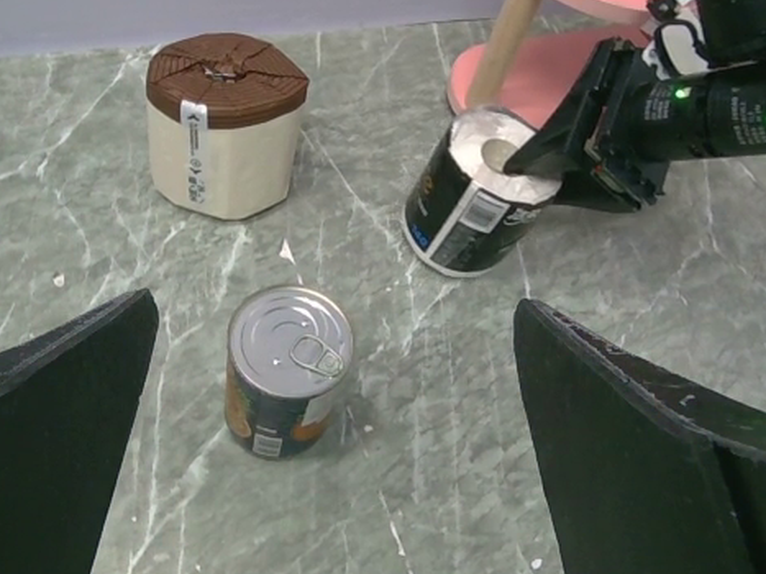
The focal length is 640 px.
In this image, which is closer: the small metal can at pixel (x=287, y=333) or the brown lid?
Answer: The small metal can
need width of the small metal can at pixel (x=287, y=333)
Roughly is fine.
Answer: 3 inches
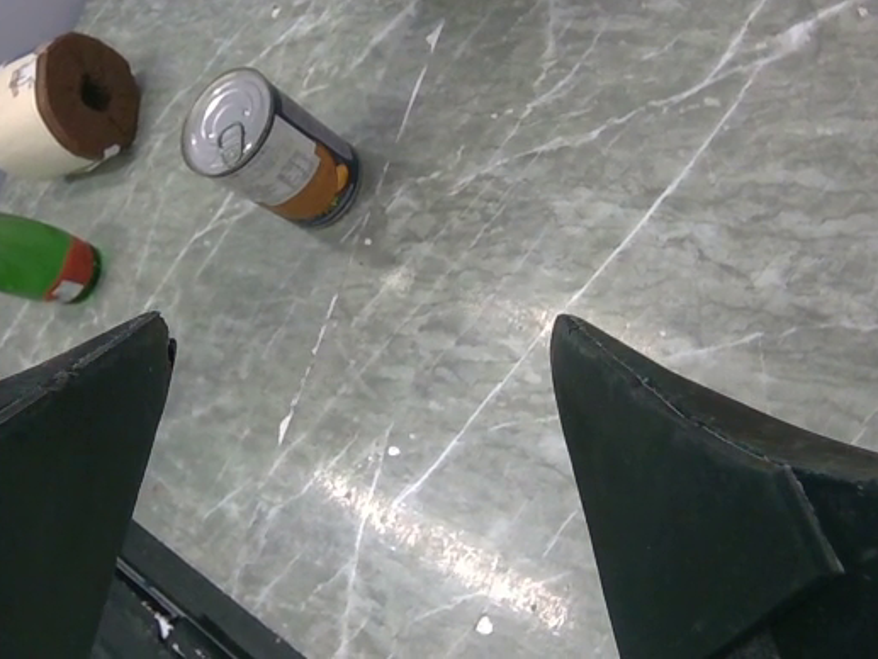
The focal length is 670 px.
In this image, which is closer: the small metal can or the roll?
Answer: The small metal can
